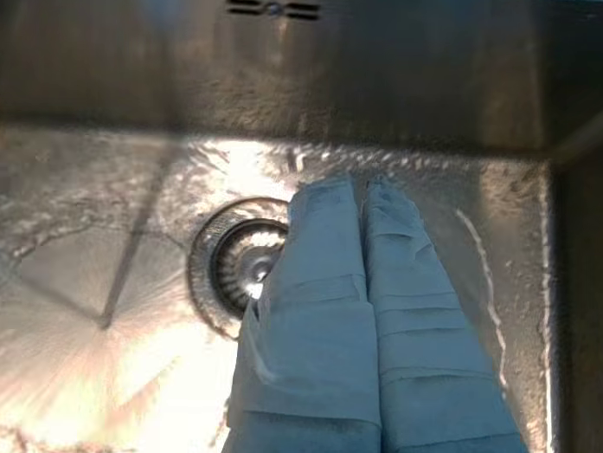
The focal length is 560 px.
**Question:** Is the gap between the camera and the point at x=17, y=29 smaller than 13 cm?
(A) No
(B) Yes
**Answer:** A

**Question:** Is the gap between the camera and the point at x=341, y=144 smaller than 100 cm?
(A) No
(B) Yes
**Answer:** B

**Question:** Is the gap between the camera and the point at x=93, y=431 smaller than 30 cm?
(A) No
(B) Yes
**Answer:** A

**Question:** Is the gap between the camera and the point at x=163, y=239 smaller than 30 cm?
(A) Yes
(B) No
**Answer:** B

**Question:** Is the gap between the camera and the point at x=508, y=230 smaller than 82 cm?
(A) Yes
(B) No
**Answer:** A

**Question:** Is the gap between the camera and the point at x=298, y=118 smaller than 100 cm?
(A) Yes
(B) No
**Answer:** A

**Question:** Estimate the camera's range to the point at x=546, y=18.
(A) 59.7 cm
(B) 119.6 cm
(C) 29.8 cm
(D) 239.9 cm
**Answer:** C

